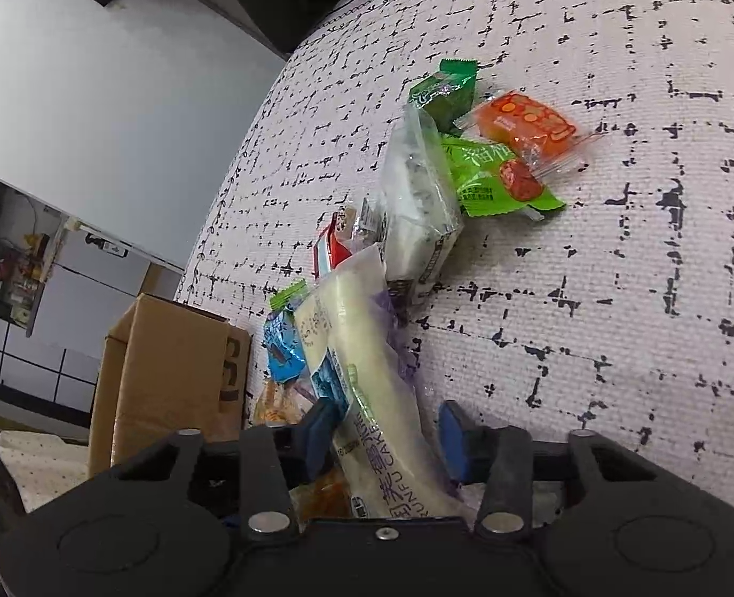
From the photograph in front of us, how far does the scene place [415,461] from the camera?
0.119m

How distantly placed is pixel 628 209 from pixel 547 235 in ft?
0.117

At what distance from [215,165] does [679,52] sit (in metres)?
1.462

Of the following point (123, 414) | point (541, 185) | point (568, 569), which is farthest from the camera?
point (123, 414)

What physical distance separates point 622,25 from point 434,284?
0.596 feet

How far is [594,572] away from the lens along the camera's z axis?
0.125 feet

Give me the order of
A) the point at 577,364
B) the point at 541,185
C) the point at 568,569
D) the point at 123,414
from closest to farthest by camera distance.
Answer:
the point at 568,569 < the point at 577,364 < the point at 541,185 < the point at 123,414

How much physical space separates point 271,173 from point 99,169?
110.3 centimetres

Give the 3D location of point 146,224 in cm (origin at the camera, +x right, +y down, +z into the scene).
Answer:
(-77.2, -26.2, 122.6)

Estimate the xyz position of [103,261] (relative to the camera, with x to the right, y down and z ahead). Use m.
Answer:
(-1.672, -0.246, 2.115)

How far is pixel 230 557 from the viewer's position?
4.6 cm

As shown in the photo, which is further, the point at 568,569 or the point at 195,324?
the point at 195,324

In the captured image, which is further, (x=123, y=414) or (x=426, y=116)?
(x=123, y=414)

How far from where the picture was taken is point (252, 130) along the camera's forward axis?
48.5 cm

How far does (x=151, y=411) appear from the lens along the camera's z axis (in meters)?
0.230

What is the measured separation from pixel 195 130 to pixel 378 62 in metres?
1.205

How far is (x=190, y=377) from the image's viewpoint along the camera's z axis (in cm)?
25.8

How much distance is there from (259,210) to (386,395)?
29.5 centimetres

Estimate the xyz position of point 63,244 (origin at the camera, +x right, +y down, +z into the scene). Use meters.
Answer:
(-1.873, -0.345, 1.914)

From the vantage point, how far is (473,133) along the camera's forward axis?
200 millimetres

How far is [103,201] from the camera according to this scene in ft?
3.634

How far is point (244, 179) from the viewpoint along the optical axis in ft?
1.467

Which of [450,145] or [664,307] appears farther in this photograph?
[450,145]
